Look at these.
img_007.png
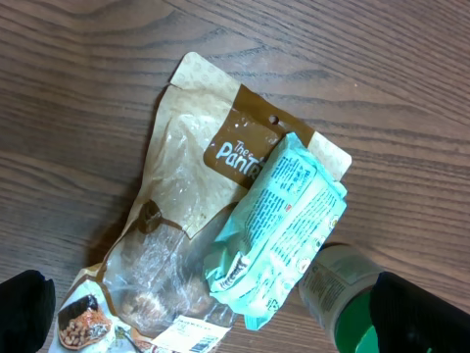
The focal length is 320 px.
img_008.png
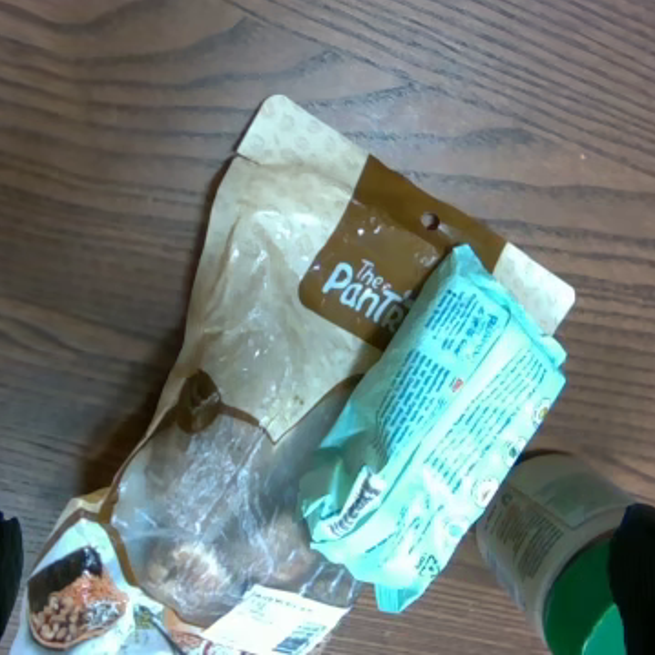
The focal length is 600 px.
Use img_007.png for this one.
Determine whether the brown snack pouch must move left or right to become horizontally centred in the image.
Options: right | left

right

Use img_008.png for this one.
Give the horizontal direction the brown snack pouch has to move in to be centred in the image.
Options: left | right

right

